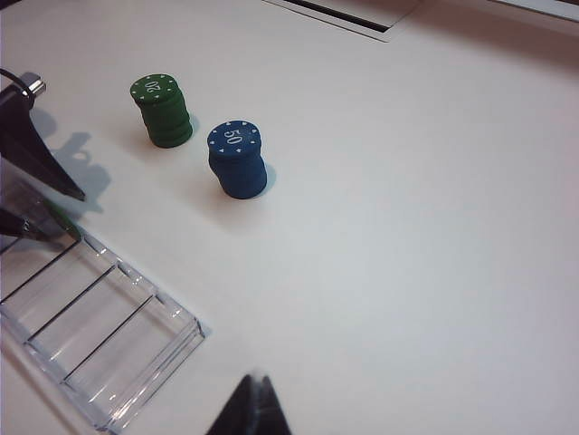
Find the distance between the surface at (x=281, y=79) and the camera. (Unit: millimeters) 435 mm
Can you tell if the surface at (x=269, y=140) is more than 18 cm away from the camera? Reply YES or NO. YES
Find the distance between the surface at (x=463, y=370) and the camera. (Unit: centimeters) 23.7 cm
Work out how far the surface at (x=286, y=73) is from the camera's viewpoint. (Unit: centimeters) 44.0 cm
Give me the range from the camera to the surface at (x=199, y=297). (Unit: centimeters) 28.0 cm
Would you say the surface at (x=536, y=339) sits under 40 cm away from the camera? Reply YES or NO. YES
